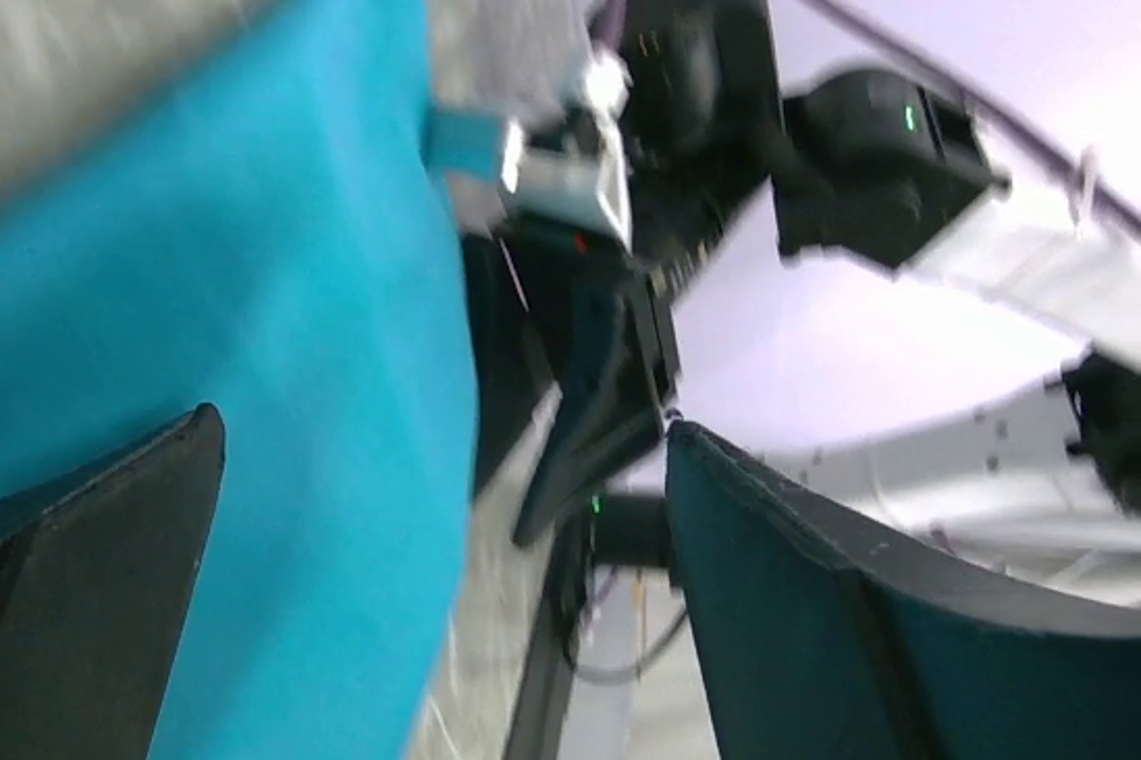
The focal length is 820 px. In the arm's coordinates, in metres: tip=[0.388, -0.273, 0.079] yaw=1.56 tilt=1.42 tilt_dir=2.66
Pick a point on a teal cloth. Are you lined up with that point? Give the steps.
Teal cloth: pixel (229, 356)
Going straight down, the gripper lands at: (213, 436)
Gap right in the picture ≈ 0.004 m
Gap up in the picture ≈ 0.017 m
Picture right, in the arm's axes = (cos(yaw), sin(yaw)) = (cos(1.56), sin(1.56)) = (0.011, 1.000)
Picture up, in the arm's axes = (-sin(yaw), cos(yaw)) = (-1.000, 0.011)
Move = gap right × picture right + gap up × picture up = 0.004 × (0.011, 1.000) + 0.017 × (-1.000, 0.011) = (-0.017, 0.004) m
Goal = tip + move = (0.388, -0.273) + (-0.017, 0.004) = (0.371, -0.269) m
Length of the move = √((-0.017)² + 0.004²) = 0.017 m
Lined up (within 0.02 m)? 0.017 < 0.02, so yes
